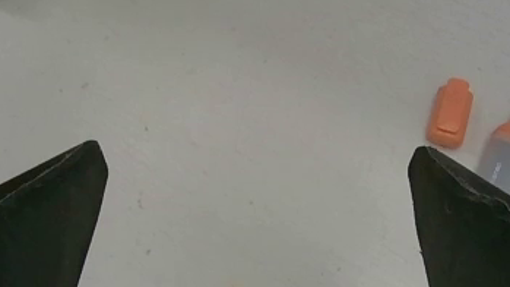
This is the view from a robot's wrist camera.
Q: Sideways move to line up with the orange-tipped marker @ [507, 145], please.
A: Maybe 0.150 m to the right.
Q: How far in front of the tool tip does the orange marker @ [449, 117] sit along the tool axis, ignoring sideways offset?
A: 0.143 m more.
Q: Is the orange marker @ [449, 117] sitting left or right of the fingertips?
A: I'd say right.
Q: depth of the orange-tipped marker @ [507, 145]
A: The camera is 0.361 m from the orange-tipped marker @ [507, 145].
